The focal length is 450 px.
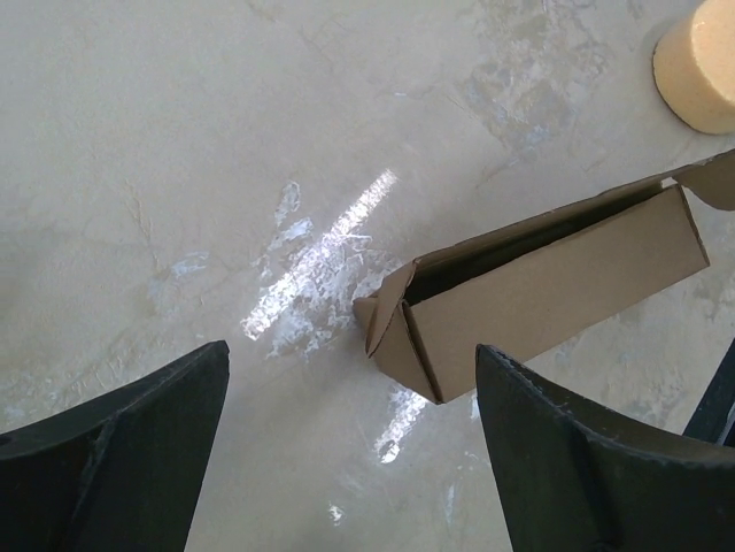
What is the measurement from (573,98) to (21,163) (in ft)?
1.300

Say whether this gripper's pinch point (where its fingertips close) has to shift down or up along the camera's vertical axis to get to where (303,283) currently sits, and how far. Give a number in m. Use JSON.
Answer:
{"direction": "up", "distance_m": 0.022}

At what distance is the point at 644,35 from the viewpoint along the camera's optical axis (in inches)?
15.25

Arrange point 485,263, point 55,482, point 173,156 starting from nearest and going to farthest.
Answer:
point 55,482 < point 485,263 < point 173,156

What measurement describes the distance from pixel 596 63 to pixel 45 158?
416 mm

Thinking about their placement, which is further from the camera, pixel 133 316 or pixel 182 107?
pixel 182 107

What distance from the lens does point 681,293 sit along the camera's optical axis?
0.350m

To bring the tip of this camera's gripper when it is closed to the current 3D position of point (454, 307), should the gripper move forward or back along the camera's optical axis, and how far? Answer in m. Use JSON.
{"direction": "forward", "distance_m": 0.057}

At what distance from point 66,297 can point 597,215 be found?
1.013 feet

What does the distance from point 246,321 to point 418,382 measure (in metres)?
0.125

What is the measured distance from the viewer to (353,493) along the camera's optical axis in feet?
0.910

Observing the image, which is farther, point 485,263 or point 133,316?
point 133,316

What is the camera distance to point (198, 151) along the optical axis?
0.964ft

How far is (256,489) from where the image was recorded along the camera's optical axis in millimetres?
267

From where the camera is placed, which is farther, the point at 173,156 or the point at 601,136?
the point at 601,136

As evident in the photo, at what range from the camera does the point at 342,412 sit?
0.285m

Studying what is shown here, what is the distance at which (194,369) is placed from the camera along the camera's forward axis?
0.120 m

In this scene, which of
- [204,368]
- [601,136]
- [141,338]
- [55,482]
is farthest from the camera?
[601,136]

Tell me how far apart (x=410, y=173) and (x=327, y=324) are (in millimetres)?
123

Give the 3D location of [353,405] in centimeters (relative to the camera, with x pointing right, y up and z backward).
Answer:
(-1.4, -8.0, -28.6)

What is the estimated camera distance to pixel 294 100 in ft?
1.027

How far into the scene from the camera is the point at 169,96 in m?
0.296

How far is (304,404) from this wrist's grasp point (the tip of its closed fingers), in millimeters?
147

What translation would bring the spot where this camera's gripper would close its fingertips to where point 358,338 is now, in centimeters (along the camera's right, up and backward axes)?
(-0.2, -1.4, -14.6)

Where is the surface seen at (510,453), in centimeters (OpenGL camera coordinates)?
(3.4, -4.3, -11.1)

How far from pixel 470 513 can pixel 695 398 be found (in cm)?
19.8

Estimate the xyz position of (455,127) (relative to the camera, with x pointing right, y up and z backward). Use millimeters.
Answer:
(60, 114, -335)
